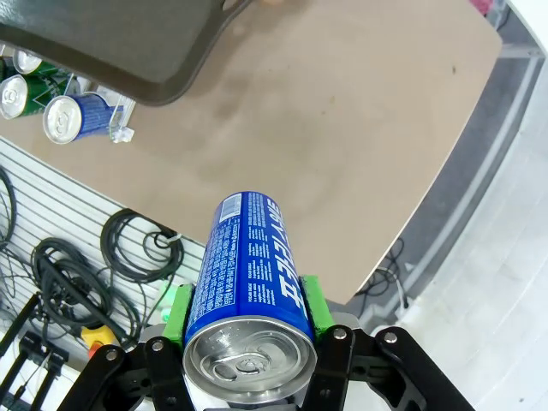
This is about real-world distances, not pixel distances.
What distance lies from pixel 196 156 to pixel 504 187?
1.668 metres

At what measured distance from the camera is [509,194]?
4.346 ft

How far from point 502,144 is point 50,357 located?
2271 mm

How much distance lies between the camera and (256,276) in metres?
0.117

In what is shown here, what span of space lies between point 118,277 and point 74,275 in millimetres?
113

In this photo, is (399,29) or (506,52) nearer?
(399,29)

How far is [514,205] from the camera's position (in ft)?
4.181

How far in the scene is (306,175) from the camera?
45.9cm

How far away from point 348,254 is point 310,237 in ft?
0.249

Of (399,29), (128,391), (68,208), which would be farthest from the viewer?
(68,208)

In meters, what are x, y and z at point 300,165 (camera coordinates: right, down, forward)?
(0.039, -0.069, 0.452)

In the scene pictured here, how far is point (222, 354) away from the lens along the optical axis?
0.102m

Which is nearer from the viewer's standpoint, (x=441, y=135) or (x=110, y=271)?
(x=441, y=135)

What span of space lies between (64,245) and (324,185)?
57.5 centimetres

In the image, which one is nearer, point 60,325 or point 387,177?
point 387,177

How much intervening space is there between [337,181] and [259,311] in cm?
38.9

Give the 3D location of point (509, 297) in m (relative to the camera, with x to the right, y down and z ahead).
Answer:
(1.054, 0.382, 1.085)

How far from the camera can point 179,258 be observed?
62.3 centimetres

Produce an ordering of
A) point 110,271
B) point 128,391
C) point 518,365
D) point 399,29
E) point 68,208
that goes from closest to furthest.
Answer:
point 128,391
point 399,29
point 68,208
point 110,271
point 518,365

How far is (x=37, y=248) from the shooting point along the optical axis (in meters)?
0.576

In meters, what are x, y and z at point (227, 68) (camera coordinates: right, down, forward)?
(-0.065, -0.196, 0.393)

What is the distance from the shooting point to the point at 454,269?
1500 mm

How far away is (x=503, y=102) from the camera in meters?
1.393
